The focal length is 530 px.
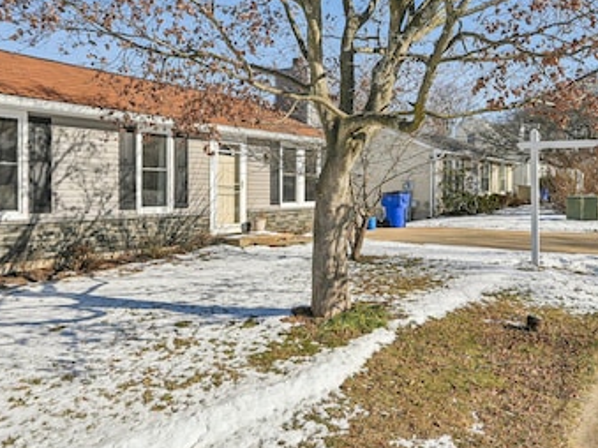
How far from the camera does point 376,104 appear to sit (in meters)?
5.46

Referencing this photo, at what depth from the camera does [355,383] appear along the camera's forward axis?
4.29 m

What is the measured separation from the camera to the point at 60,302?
6.84 meters

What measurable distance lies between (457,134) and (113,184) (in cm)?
2673

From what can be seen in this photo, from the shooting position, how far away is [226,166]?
1242 cm

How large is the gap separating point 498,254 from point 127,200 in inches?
291

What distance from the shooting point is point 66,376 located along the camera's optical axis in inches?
171

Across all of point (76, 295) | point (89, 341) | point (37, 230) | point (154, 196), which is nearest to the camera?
point (89, 341)

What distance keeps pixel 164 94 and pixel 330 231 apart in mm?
2646

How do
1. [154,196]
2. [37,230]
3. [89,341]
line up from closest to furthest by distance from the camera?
1. [89,341]
2. [37,230]
3. [154,196]

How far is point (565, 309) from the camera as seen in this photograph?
6.72 metres

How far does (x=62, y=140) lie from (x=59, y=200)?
105cm

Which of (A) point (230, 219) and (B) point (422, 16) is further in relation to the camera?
(A) point (230, 219)

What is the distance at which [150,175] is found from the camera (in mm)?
10706

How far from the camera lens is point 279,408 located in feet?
12.6

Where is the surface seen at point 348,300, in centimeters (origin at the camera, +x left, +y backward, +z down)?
(-53, -588, 82)

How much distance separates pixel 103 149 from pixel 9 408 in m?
6.76

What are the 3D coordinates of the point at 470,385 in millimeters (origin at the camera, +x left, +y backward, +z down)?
(-1345, -4366, 1258)

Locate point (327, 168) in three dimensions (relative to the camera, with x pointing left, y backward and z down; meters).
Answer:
(-0.29, -5.59, -0.60)

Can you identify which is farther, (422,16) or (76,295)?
(76,295)

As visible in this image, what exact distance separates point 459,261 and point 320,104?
569cm

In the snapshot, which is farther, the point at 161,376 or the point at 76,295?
the point at 76,295

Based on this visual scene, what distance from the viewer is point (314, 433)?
3532 mm
